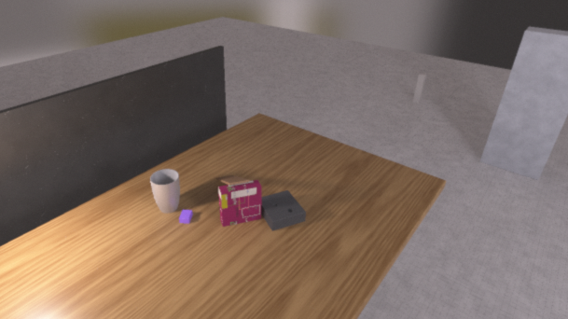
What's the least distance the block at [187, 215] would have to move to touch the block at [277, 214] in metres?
0.18
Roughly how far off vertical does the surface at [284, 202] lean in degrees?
90
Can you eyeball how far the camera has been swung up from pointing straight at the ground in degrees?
57
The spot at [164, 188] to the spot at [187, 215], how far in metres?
0.10
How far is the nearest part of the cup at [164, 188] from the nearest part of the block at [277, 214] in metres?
0.21
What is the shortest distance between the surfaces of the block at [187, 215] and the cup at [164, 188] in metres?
0.02
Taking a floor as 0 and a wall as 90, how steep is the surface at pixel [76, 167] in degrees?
90
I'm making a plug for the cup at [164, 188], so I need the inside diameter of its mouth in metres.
0.07
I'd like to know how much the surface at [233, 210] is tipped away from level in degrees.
90
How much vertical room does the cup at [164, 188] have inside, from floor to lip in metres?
0.10
